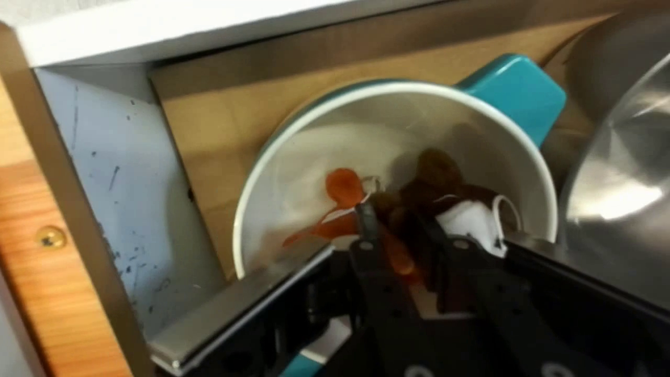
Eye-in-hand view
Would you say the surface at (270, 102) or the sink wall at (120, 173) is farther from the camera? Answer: surface at (270, 102)
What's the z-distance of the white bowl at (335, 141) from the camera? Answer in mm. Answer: 178
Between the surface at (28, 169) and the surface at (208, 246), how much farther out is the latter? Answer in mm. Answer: 105
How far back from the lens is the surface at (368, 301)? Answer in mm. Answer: 92
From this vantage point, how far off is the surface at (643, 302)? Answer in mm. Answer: 94
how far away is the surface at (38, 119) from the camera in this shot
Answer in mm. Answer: 109
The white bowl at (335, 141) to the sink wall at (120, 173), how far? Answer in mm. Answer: 89
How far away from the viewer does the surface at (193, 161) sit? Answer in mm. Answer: 194
